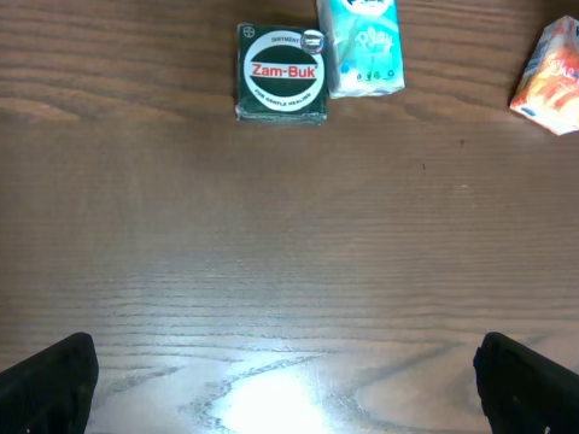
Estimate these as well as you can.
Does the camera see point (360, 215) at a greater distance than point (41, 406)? yes
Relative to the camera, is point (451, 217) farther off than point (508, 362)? yes
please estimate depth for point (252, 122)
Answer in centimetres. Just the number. 29.2
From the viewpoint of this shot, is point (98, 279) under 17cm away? no
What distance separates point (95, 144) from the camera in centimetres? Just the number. 27.8
